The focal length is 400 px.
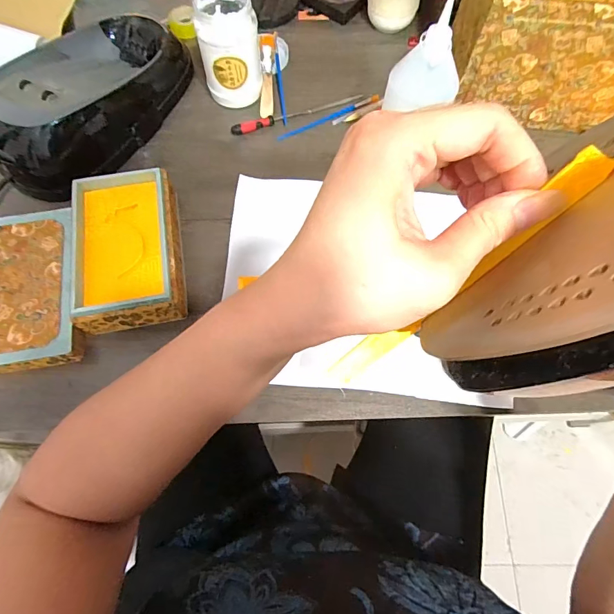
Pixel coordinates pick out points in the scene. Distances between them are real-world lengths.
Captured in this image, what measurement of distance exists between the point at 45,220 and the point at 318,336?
44.6 cm

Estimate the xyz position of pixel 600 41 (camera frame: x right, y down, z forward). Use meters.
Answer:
(0.330, -0.298, 0.453)

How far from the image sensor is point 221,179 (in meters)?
0.538

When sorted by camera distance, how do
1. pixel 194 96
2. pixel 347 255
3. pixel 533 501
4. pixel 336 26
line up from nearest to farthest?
pixel 347 255, pixel 194 96, pixel 336 26, pixel 533 501

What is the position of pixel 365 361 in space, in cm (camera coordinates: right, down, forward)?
(6.5, 6.0, 44.8)

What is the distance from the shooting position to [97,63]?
0.543 m

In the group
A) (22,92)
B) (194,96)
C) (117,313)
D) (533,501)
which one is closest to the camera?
(117,313)

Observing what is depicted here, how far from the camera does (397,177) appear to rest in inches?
5.71

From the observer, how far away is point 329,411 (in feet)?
1.411

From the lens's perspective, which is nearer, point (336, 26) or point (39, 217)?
point (39, 217)

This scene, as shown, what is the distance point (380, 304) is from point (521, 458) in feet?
3.746

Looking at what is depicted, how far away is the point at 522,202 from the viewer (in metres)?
0.161

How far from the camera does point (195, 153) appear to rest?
54.8 centimetres

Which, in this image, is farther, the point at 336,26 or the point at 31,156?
the point at 336,26

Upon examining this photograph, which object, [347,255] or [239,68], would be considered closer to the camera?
[347,255]

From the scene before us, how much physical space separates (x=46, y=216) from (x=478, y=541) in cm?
66.5

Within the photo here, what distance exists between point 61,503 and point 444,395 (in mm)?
350

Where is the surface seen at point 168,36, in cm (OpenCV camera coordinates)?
(-19.3, -37.9, 56.1)

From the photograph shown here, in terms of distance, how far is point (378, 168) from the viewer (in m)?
0.143

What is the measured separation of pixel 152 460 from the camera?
229 millimetres

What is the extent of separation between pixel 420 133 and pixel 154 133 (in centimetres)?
51.6

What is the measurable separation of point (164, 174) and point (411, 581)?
1.530ft

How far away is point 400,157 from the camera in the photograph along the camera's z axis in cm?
14.3
